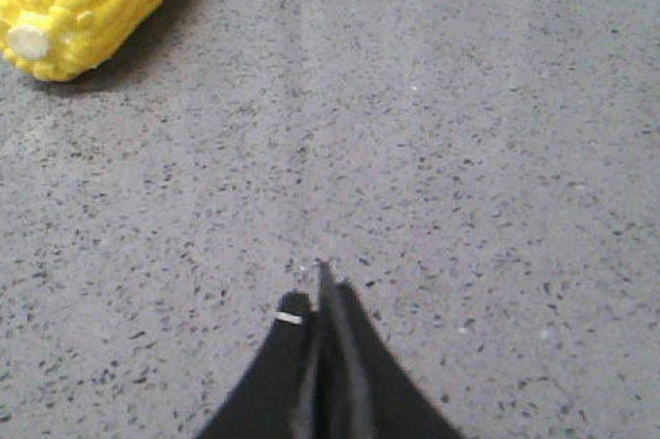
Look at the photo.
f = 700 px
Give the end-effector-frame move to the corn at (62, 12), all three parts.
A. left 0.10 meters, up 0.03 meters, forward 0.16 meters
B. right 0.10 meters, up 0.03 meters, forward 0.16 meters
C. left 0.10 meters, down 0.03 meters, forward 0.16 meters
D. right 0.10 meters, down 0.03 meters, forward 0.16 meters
A.
